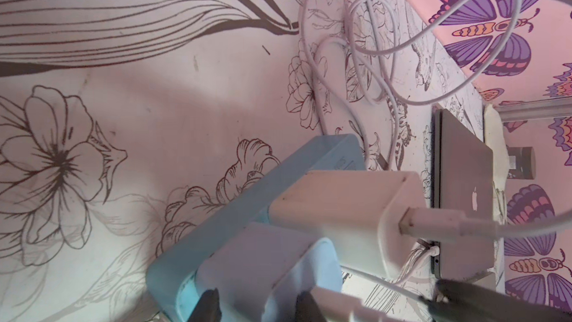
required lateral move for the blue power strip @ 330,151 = right
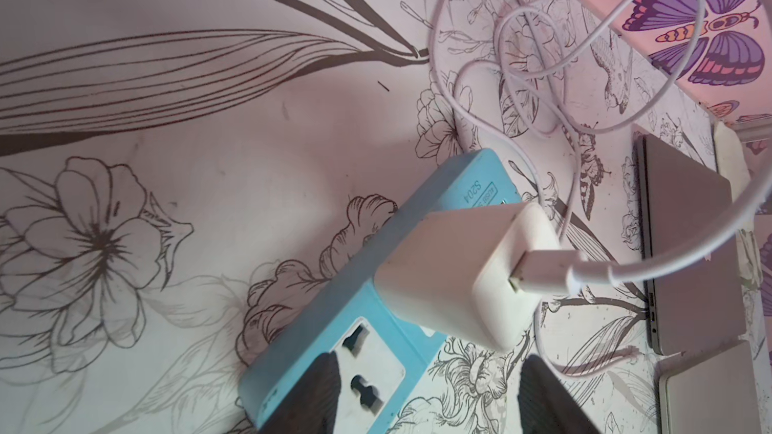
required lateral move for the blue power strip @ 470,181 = right
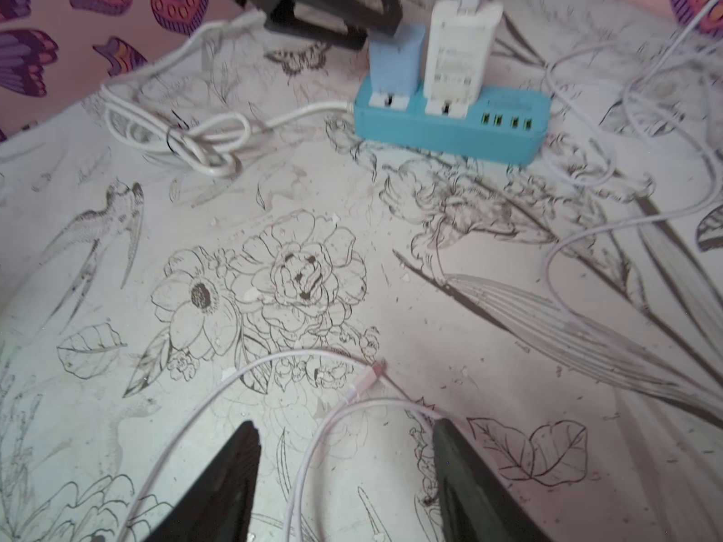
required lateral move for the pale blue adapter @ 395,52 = right
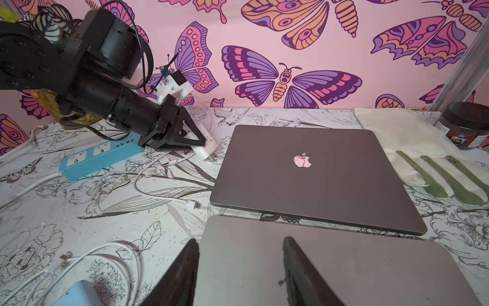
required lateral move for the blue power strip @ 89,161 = left
